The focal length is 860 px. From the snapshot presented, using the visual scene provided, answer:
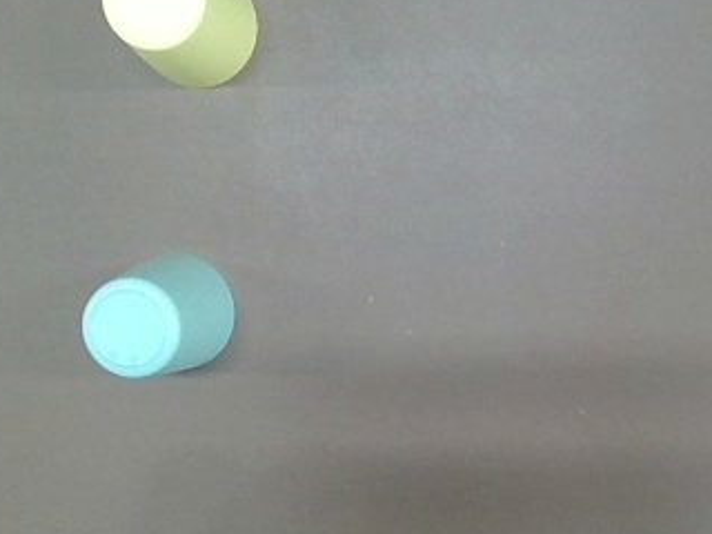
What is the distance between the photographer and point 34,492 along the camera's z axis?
59.3cm

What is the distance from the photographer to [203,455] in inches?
22.71

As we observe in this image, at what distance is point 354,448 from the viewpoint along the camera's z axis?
56.4 centimetres

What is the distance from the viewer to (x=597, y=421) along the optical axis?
1.783 feet

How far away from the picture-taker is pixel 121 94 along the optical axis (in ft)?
1.859

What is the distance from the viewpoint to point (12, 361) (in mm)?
588

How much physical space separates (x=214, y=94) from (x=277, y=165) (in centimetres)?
6.0

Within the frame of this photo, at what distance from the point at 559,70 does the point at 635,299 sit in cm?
15.2

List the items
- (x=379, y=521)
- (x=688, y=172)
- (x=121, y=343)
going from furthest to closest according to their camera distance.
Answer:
(x=379, y=521)
(x=688, y=172)
(x=121, y=343)

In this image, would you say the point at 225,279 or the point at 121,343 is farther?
the point at 225,279

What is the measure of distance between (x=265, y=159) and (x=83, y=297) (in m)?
0.151

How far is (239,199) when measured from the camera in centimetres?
56.2

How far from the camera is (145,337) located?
0.487 metres

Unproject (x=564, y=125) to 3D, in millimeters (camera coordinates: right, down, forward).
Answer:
(131, -89, 534)

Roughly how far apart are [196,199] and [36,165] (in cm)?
10.6

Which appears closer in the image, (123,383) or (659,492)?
(659,492)

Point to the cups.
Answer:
[152, 314]

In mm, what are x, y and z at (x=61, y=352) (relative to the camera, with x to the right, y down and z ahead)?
(-193, 57, 584)
